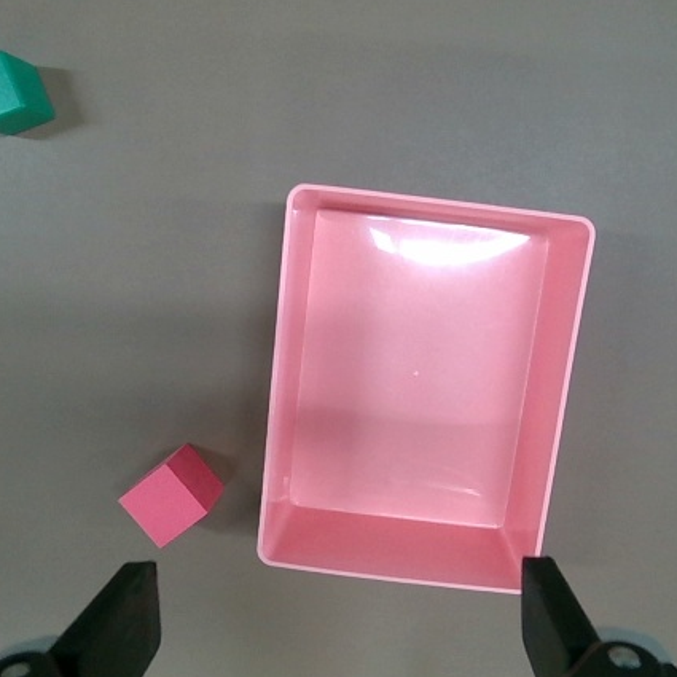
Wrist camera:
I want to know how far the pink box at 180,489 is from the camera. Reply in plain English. Depth: 56.0 cm.
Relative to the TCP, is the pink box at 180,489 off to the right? No
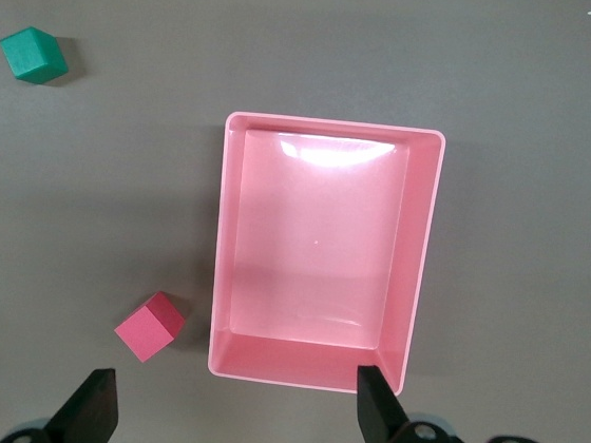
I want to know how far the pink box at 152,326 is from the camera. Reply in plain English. Depth: 54.6 cm.
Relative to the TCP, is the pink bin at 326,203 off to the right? Yes
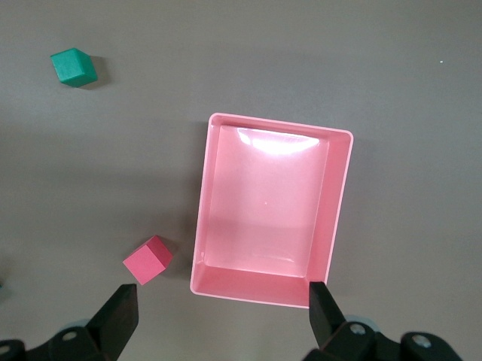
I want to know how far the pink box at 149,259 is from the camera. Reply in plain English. Depth: 55.3 cm.
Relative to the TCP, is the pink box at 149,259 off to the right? No
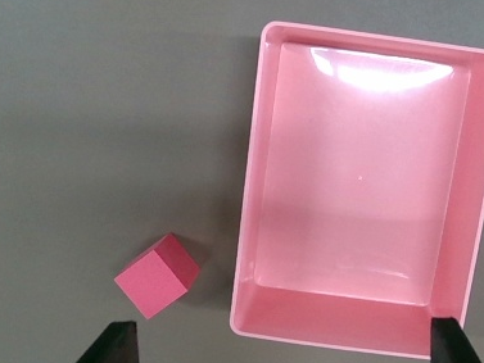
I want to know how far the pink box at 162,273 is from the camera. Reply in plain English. Depth: 54.7 cm.
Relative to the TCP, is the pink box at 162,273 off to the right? No
